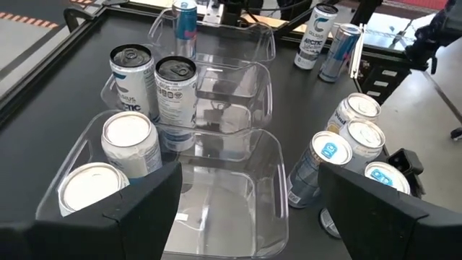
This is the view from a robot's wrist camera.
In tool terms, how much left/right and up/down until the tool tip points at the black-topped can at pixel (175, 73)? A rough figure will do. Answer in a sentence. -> Translate 85 millimeters to the left and 24 millimeters up.
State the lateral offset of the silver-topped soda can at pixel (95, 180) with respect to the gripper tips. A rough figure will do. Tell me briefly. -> 145 millimeters to the left, roughly.
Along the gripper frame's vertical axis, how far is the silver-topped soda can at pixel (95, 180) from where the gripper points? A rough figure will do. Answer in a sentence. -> The up/down move of the end effector in its own frame that lines it up with the silver-topped soda can at pixel (95, 180) is 66 millimeters down.
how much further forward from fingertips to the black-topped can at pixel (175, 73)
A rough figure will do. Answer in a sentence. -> I'd say 212 millimeters.
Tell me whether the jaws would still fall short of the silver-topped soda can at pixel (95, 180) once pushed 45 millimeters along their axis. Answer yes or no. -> Yes.
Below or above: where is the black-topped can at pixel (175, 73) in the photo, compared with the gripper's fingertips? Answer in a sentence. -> In the photo, the black-topped can at pixel (175, 73) is above the gripper's fingertips.
